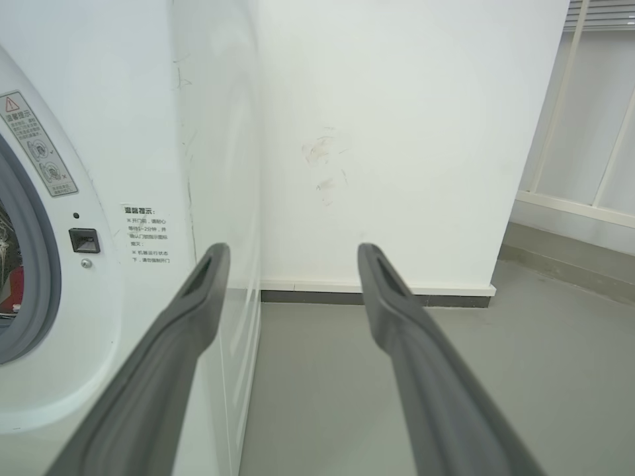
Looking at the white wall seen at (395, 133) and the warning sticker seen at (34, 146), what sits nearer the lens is the warning sticker.
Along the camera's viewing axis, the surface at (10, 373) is 327mm out.
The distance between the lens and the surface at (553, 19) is 753mm.
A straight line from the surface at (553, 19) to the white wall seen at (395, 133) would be 420mm long.
